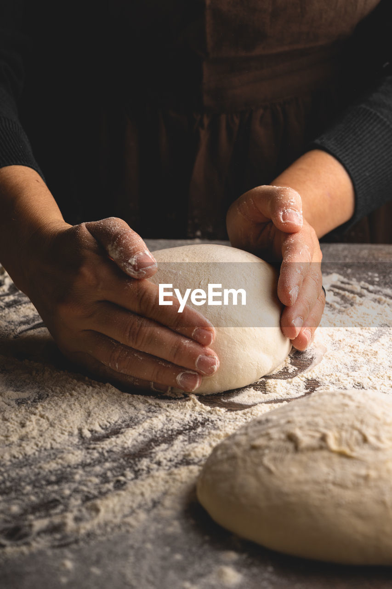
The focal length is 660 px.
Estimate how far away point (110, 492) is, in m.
0.43
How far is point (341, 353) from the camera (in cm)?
59.1
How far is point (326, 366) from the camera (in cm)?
57.1
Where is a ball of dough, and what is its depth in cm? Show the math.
Location: (231, 323)
Endpoints: (197, 245), (264, 373)
Size in the image = √((264 - 197)² + (373 - 245)²) = 144 px
Real size ≈ 12.0 cm
Distance from the camera = focal length × real size / size in the image = 660 × 12.0 / 144 = 55.0 cm
